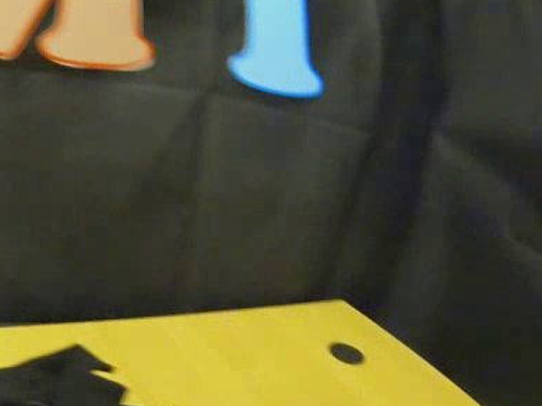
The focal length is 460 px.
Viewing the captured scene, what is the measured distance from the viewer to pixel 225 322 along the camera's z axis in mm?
516

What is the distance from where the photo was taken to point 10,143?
409 millimetres

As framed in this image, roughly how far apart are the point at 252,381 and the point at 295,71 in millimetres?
467

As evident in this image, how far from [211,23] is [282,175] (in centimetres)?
25.1

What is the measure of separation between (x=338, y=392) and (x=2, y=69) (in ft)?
1.692

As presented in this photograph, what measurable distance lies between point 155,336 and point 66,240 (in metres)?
0.165

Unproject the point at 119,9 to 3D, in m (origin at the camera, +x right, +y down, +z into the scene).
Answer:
(-0.140, -0.263, 0.459)

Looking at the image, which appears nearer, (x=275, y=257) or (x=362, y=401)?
(x=362, y=401)

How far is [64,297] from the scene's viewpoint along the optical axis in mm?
478

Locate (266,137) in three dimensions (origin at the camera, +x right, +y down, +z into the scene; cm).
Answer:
(-0.1, -10.0, 61.3)

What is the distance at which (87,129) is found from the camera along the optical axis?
46.1cm

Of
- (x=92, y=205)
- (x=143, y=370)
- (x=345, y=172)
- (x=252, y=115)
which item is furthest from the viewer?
(x=345, y=172)

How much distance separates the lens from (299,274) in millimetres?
707

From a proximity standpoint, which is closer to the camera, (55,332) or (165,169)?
(55,332)

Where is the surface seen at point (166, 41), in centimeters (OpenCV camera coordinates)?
(-10.1, -22.5, 50.4)

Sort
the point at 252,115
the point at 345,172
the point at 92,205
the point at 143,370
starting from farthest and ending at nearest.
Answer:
the point at 345,172, the point at 252,115, the point at 92,205, the point at 143,370

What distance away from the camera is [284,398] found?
389mm

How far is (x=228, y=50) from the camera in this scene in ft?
1.833

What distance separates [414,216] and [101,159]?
619mm

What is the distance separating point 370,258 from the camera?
0.831 m

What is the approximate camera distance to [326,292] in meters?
0.771

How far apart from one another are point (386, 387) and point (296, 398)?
0.436ft

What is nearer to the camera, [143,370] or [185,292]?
[143,370]
